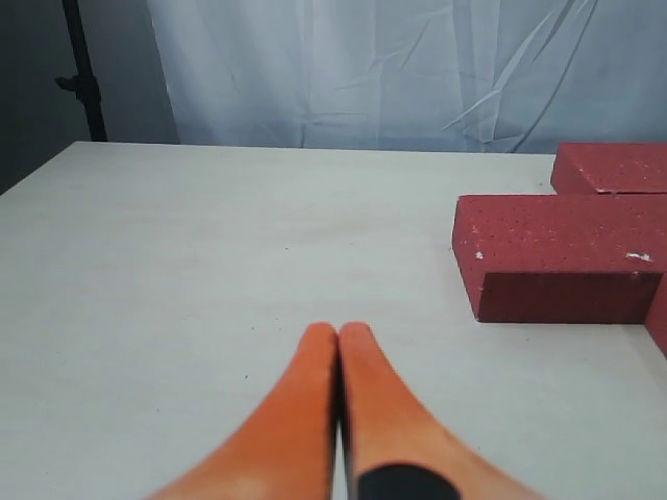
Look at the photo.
Give the depth of the spot at [250, 96] relative to the camera.
70.3cm
Estimate depth: the spot at [577, 128].
66.0cm
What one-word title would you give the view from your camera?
Tabletop
Checking: how far is the dark stand located at [82, 73] from my camera right now?
72.5cm
Calculate the distance from the dark stand located at [82, 73] to the spot at [202, 61].
18.0cm
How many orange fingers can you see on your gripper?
Two fingers
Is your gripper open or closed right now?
It's closed
